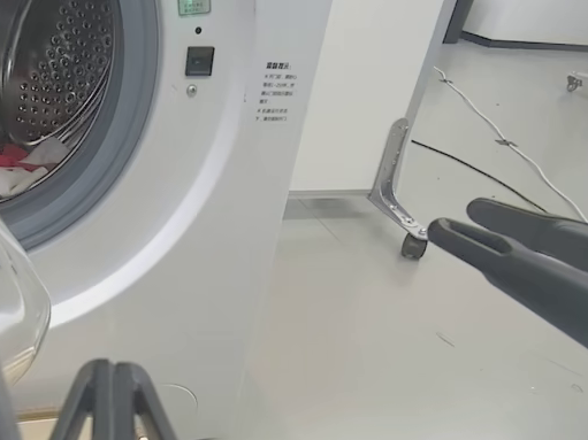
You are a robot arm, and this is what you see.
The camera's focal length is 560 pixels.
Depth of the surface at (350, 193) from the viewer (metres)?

1.322

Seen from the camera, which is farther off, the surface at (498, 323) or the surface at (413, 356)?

surface at (498, 323)

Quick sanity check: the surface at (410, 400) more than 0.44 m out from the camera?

yes

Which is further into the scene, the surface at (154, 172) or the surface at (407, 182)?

surface at (407, 182)

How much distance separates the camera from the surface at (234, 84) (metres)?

0.456

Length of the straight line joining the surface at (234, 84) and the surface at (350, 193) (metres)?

0.882

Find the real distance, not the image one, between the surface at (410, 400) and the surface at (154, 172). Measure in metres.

0.566

